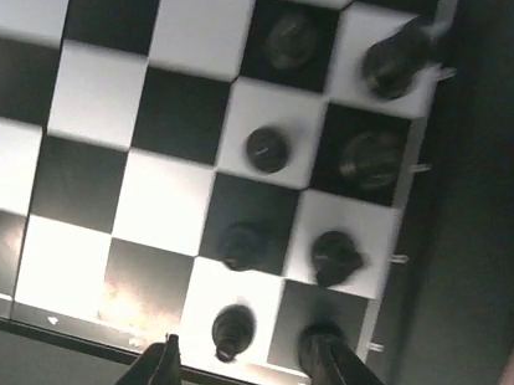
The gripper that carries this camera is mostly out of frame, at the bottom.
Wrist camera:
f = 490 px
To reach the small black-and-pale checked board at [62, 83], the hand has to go left.
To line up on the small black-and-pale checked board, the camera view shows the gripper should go up.
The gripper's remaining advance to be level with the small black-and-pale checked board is 10.1 centimeters.
